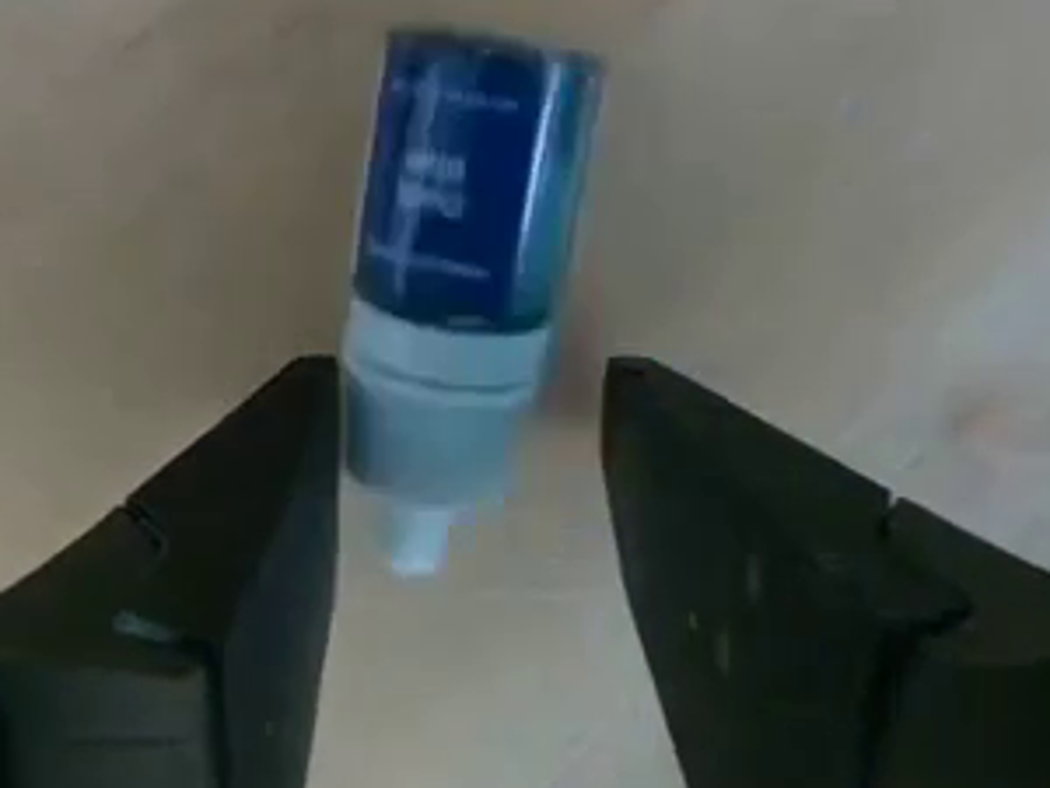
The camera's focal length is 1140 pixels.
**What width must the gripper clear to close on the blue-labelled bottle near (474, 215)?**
Roughly 18 millimeters

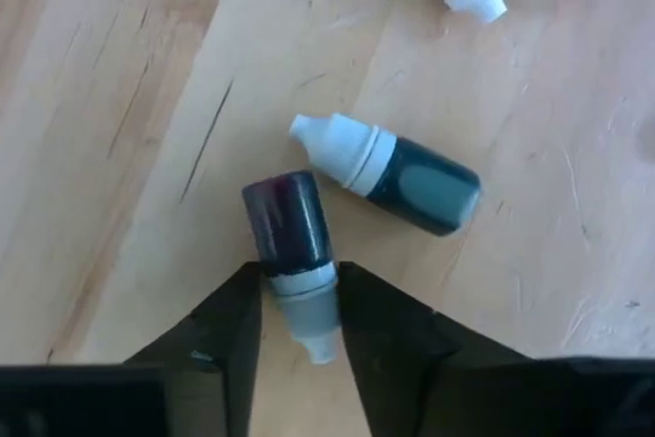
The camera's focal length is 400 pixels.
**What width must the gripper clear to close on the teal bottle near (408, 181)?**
Roughly 16 millimeters

